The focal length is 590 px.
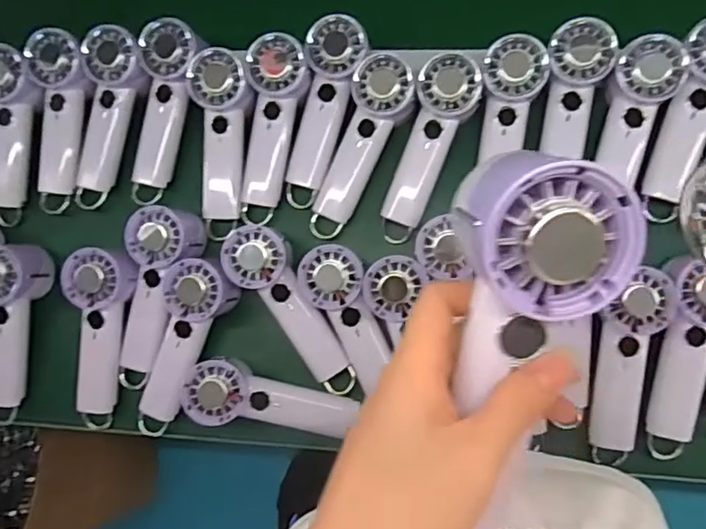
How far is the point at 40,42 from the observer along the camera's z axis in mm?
654

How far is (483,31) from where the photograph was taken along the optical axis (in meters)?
1.200

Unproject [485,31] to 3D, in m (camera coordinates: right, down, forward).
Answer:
(0.268, -0.471, 1.199)

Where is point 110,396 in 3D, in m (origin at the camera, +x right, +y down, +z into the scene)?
(-0.263, 0.143, 0.645)

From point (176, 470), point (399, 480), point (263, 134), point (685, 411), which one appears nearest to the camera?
point (399, 480)

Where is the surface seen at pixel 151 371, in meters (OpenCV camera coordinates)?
(-0.216, 0.115, 0.637)

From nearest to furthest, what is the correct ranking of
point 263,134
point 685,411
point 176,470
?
point 685,411 < point 263,134 < point 176,470

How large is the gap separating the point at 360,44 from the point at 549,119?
20.7cm

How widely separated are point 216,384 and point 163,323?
0.100m

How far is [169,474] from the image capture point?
4.920 ft

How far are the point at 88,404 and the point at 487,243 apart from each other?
1.816ft

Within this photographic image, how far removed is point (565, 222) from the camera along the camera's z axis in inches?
8.73

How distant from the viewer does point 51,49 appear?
660 millimetres

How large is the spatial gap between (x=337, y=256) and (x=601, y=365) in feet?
0.905

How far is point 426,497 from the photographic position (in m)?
0.221

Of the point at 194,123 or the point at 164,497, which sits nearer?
the point at 194,123

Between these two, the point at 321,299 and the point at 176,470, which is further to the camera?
the point at 176,470

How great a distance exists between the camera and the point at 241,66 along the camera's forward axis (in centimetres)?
61.7

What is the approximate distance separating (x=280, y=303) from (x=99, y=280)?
0.190m

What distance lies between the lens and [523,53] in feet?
1.885

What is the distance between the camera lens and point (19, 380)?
2.163 ft

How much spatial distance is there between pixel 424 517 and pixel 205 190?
0.511 metres

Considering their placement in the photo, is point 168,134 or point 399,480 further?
point 168,134
